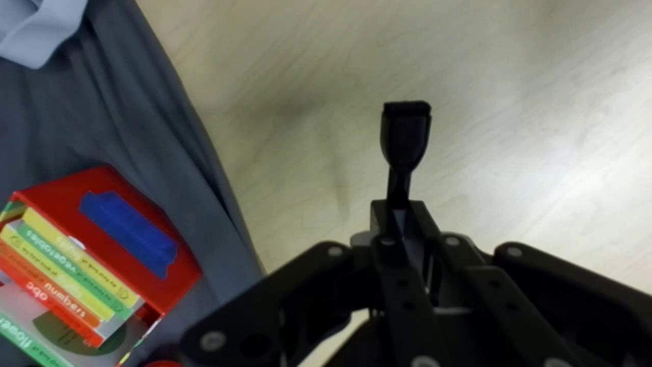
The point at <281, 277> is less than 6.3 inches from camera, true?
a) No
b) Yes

b) Yes

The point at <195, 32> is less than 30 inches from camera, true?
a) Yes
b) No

a) Yes

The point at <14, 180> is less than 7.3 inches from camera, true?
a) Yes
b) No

b) No

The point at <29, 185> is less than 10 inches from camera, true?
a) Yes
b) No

b) No

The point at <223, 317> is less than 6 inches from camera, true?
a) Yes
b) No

a) Yes

